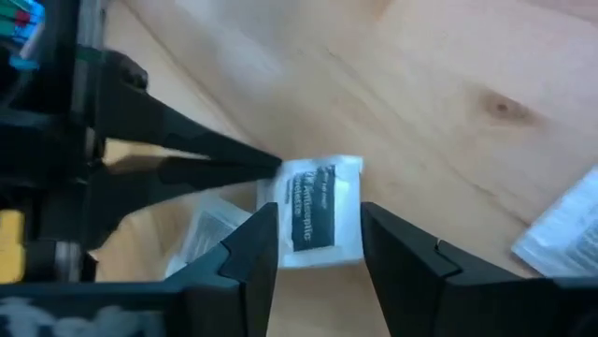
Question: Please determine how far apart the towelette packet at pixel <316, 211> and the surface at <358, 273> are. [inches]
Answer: 1.1 in

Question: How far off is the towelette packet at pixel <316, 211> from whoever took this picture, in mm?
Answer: 120 mm

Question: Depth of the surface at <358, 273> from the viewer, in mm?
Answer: 117 mm

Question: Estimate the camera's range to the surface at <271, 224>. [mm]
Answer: 88 mm

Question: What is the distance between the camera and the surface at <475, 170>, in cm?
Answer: 10.4 cm

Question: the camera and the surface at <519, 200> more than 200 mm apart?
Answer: no

